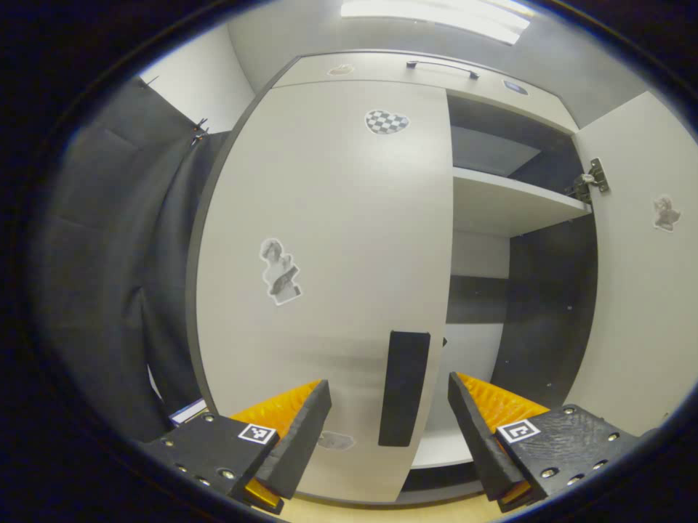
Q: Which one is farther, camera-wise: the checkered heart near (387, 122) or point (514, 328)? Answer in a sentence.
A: When the checkered heart near (387, 122) and point (514, 328) are compared by camera distance, the farther is point (514, 328).
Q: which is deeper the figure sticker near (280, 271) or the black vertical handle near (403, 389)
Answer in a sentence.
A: Looking at the figure sticker near (280, 271) and the black vertical handle near (403, 389), the one further back is the figure sticker.
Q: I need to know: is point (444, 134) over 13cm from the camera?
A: No
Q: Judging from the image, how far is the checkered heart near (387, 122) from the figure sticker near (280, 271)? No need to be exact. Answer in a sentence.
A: The distance separating the checkered heart near (387, 122) and the figure sticker near (280, 271) is roughly 9cm.
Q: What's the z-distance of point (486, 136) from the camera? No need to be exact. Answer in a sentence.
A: The camera sees point (486, 136) at a depth of 13cm.
